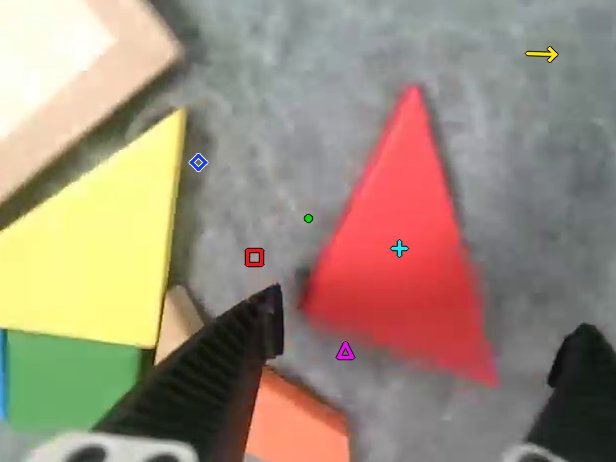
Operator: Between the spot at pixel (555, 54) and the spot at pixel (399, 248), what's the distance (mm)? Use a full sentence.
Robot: Between the spot at pixel (555, 54) and the spot at pixel (399, 248), the distance is 63 millimetres.
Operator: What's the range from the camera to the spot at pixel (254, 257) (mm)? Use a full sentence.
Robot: In camera coordinates, the spot at pixel (254, 257) has a depth of 132 millimetres.
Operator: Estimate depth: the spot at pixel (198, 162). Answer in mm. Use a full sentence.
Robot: The range from the camera to the spot at pixel (198, 162) is 119 millimetres.
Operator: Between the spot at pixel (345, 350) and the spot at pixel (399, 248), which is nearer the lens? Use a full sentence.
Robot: Measured from the camera, the closer of the spot at pixel (399, 248) and the spot at pixel (345, 350) is the spot at pixel (399, 248).
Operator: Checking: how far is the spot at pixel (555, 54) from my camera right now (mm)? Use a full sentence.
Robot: From where the picture was taken, the spot at pixel (555, 54) is about 115 millimetres away.
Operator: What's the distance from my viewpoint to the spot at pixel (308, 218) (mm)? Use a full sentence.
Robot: From where the picture was taken, the spot at pixel (308, 218) is about 128 millimetres away.
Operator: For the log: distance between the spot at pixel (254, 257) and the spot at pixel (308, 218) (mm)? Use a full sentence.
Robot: Between the spot at pixel (254, 257) and the spot at pixel (308, 218), the distance is 20 millimetres.
